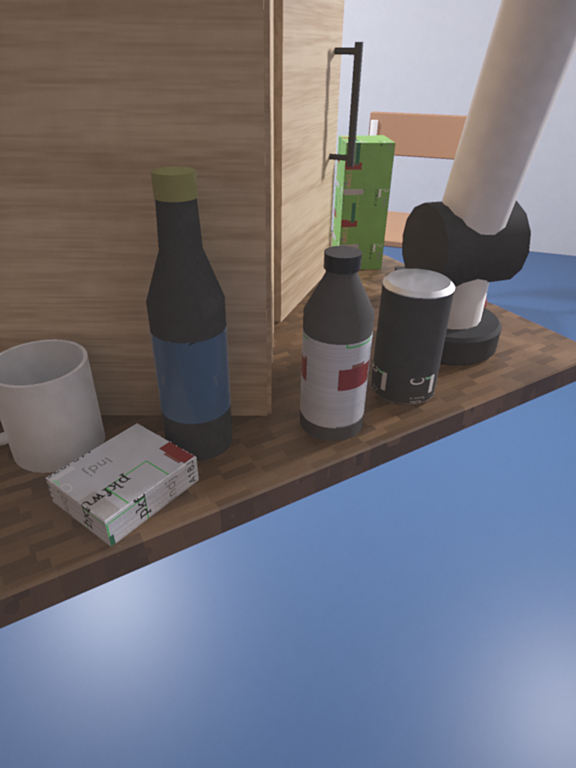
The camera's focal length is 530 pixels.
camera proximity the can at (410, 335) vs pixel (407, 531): The can at (410, 335).
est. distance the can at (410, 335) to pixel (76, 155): 12.2 inches.
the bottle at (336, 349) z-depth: 16.9 inches.
